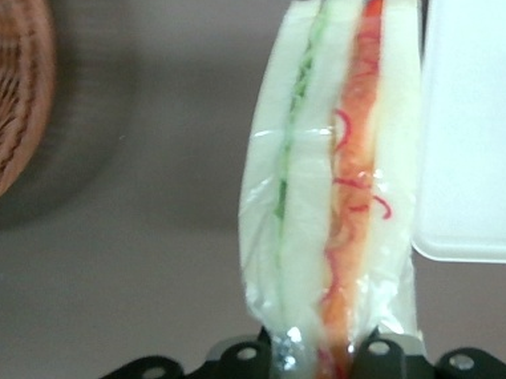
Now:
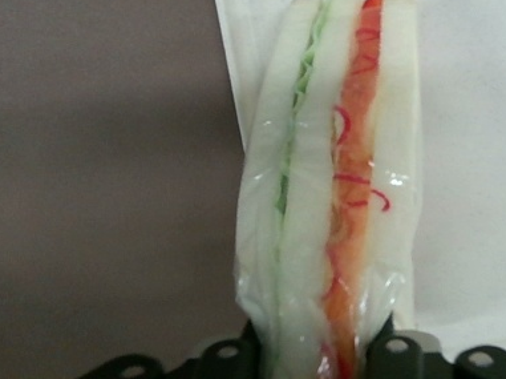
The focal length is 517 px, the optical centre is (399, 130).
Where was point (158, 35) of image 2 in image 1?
hidden
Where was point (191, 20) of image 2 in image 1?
hidden
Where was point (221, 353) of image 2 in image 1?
on the gripper
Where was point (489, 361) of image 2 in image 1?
on the gripper
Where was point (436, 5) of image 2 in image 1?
out of view
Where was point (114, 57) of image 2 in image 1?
hidden
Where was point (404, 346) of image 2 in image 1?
on the gripper
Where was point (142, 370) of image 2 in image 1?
on the gripper
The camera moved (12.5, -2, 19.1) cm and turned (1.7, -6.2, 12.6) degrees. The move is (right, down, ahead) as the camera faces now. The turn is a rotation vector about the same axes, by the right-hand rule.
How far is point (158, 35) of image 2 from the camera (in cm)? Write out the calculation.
Match in image 1: hidden, so can't triangulate
Depth ≈ 21.9 cm
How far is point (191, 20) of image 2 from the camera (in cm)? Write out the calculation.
Match in image 1: hidden, so can't triangulate
Depth ≈ 21.9 cm
